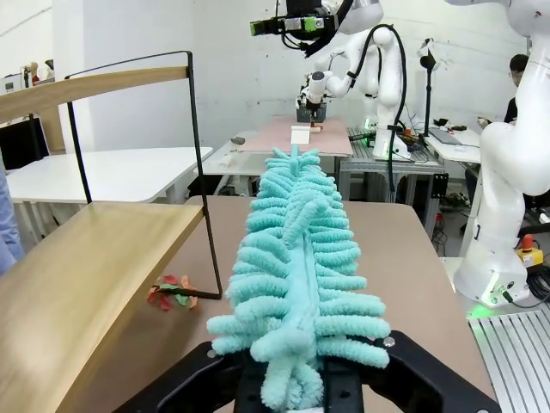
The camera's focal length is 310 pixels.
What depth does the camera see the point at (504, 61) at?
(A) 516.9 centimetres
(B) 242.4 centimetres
B
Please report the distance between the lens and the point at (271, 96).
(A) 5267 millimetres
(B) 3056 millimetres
B
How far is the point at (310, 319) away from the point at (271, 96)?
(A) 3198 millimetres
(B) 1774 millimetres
A
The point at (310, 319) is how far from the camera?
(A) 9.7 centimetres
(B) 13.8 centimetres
A
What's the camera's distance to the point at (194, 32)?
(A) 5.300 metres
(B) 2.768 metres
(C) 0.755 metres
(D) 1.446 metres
B
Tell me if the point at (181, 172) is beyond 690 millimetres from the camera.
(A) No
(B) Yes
B
